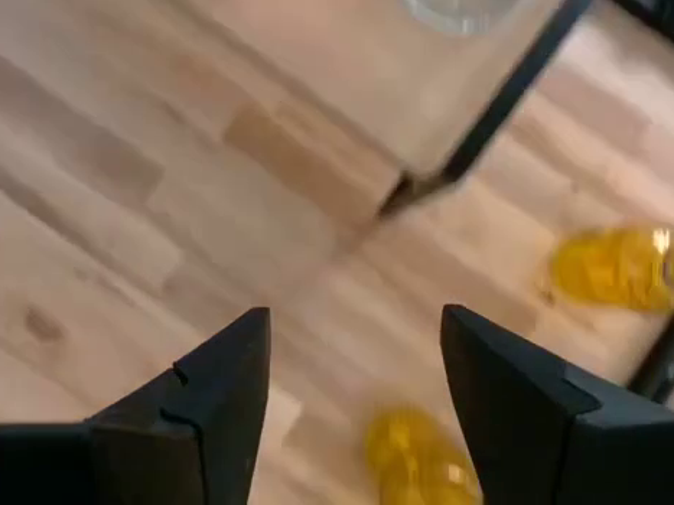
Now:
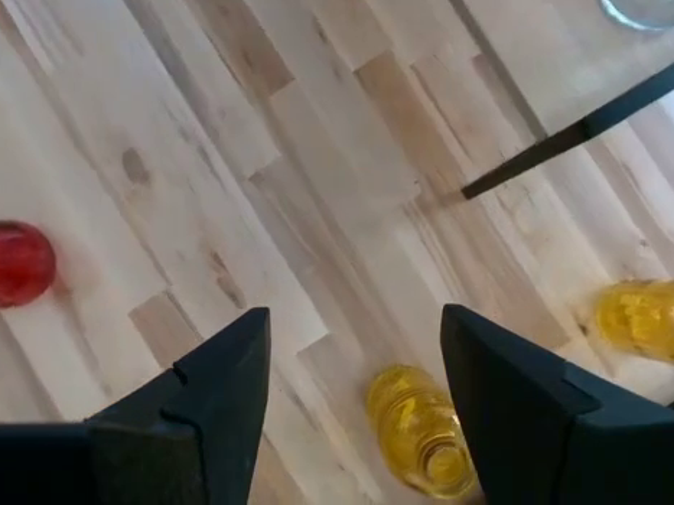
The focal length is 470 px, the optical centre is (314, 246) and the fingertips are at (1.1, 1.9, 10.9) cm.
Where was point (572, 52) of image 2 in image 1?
[411, 78]
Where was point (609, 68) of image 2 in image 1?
[454, 81]
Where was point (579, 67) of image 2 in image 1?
[425, 90]
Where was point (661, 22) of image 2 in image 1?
[490, 12]
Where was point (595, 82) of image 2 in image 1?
[443, 105]
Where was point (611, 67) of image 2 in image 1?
[455, 78]
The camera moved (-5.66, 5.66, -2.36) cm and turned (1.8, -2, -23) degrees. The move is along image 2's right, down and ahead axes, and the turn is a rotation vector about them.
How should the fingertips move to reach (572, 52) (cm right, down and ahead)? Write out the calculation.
Match in image 1: (411, 78)
Lens distortion: small
Corrected for the turn = (411, 78) rotated by (-1.8, 2, 23) degrees = (482, 147)
Parallax in y = 147 − 52 = 95 px
Pixels from centre = 147 − 246 = -99 px
Depth = (focal length × move down − pixels from centre × move ahead) / parallax = (470 × 5.66 − (-99) × (-2.36)) / 95 = (2660.2 − 233.64) / 95 = 2426.56 / 95 = 25.5 cm
Right of the camera ≈ 14.1 cm
Down from the camera ≈ -10.7 cm
From the fingertips = (right, down, depth) − fingertips = (14.1, -10.7, 25.5) − (1.1, 1.9, 10.9) = (13.0, -12.6, 14.6) cm
Is that point where the fingertips would close? no
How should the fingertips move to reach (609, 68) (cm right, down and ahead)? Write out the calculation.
Match in image 1: (454, 81)
Lens distortion: small
Corrected for the turn = (454, 81) rotated by (-1.8, 2, 23) degrees = (521, 166)
Parallax in y = 166 − 68 = 98 px
Pixels from centre = 166 − 246 = -80 px
Depth = (focal length × move down − pixels from centre × move ahead) / parallax = (470 × 5.66 − (-80) × (-2.36)) / 98 = (2660.2 − 188.8) / 98 = 2471.4 / 98 = 25.2 cm
Right of the camera ≈ 16.0 cm
Down from the camera ≈ -9.7 cm
From the fingertips = (right, down, depth) − fingertips = (16.0, -9.7, 25.2) − (1.1, 1.9, 10.9) = (14.9, -11.6, 14.3) cm
Is that point where the fingertips would close? no
